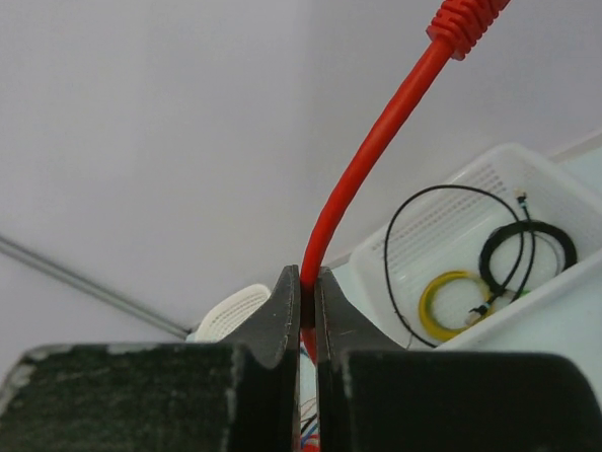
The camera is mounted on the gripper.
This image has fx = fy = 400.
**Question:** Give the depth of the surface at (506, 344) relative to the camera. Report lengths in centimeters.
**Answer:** 56.2 centimeters.

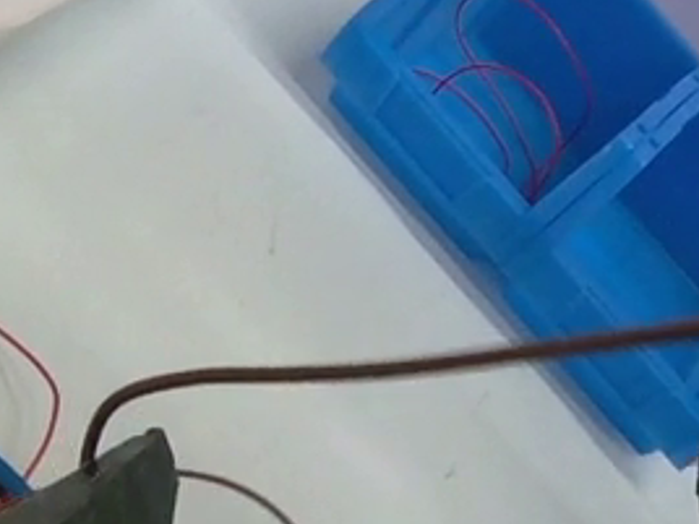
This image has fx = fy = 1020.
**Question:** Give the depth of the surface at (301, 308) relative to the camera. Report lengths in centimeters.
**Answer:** 48.1 centimeters.

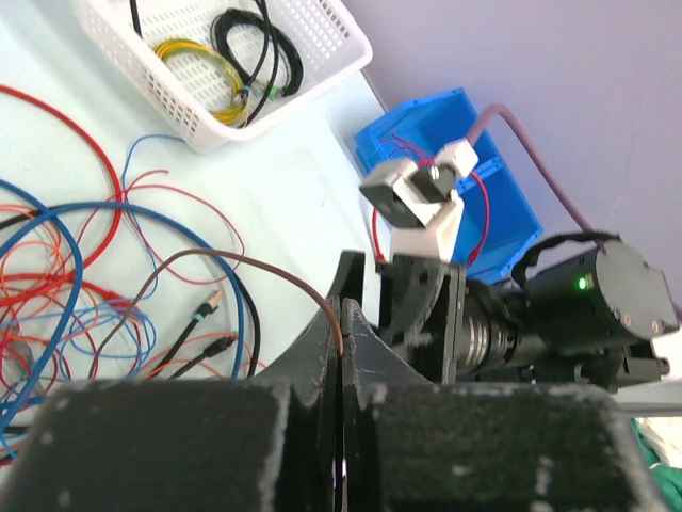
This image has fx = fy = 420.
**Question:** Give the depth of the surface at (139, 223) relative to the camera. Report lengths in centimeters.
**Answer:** 43.7 centimeters.

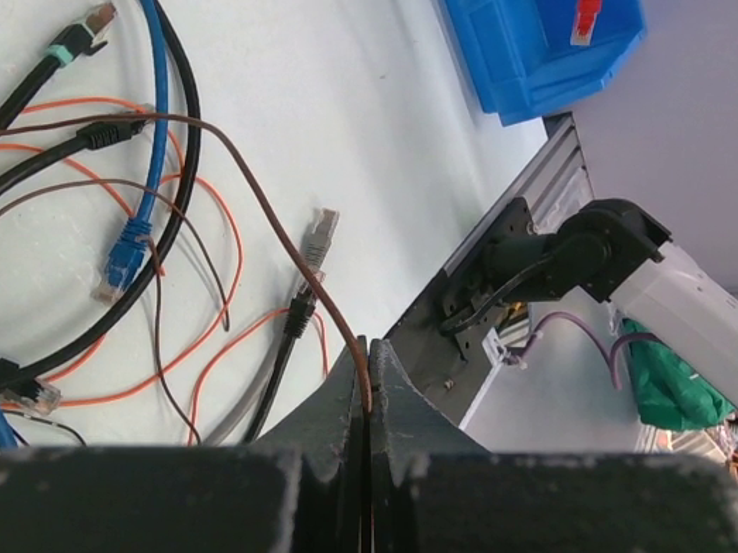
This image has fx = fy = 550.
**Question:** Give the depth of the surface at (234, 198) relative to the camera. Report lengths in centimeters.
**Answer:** 32.6 centimeters.

